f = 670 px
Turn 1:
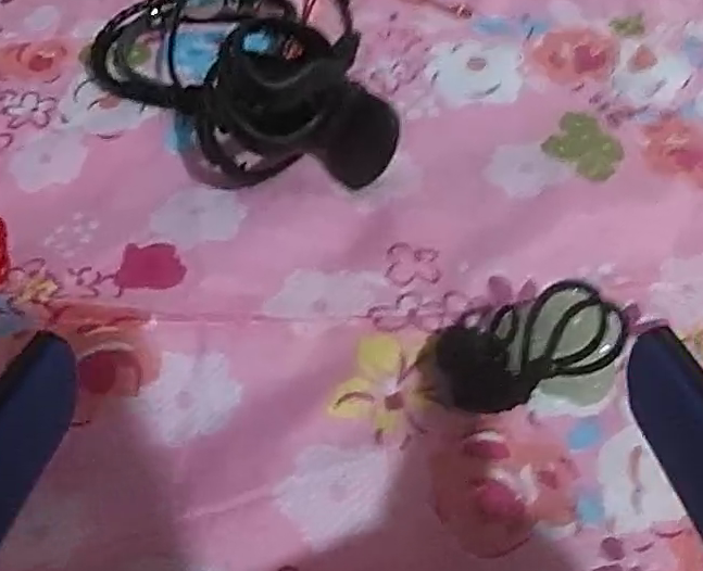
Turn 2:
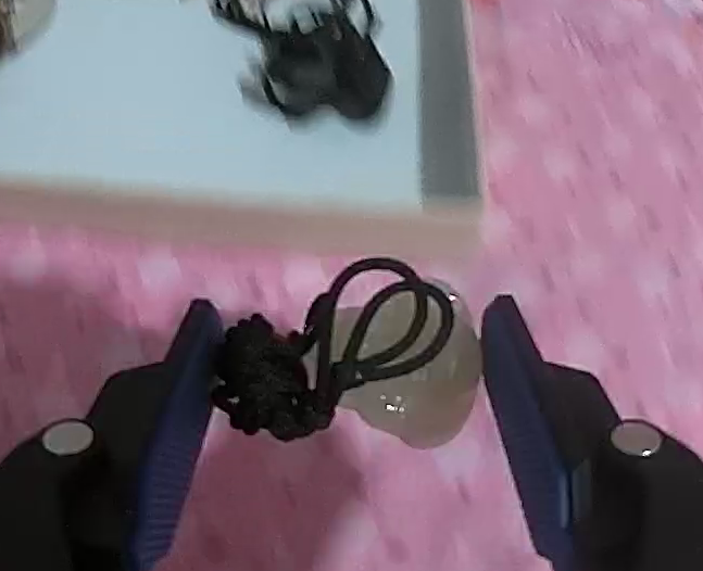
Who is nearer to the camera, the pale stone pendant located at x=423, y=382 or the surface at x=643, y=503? the surface at x=643, y=503
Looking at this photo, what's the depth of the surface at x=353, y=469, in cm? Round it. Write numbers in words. twenty centimetres
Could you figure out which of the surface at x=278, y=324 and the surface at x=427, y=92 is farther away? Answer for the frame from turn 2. the surface at x=427, y=92
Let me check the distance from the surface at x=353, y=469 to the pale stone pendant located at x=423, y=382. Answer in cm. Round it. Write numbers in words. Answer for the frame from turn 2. nine centimetres
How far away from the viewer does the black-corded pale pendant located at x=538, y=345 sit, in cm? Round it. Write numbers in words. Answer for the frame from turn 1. fifteen centimetres
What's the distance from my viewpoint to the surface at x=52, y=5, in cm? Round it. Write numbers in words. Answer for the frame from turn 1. twenty-three centimetres
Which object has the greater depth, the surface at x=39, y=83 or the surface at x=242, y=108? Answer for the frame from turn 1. the surface at x=39, y=83
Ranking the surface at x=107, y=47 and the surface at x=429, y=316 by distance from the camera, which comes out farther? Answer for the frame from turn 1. the surface at x=107, y=47
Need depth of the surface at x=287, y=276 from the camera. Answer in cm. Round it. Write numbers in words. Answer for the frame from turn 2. twenty-four centimetres
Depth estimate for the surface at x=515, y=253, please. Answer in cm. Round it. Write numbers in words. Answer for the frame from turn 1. eighteen centimetres
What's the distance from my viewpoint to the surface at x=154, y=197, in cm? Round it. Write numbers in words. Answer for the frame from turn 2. twenty-two centimetres
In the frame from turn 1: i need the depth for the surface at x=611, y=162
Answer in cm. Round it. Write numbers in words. twenty centimetres
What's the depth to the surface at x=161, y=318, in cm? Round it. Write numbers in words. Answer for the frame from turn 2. twenty-three centimetres
